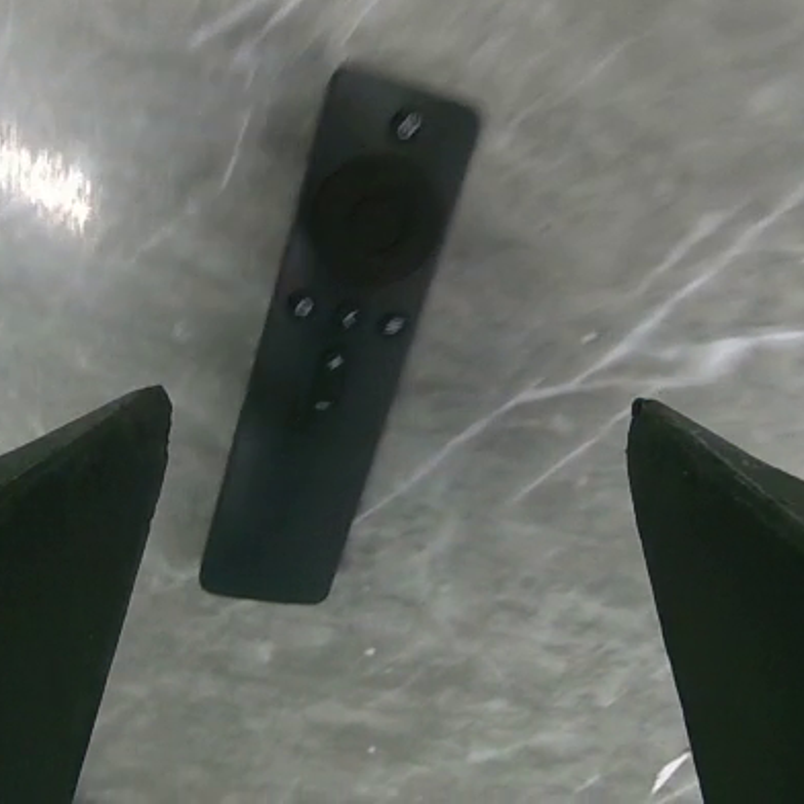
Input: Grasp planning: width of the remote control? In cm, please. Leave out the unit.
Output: 3.7
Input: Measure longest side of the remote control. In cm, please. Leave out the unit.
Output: 14.7
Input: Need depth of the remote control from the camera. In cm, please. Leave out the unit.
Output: 19.5
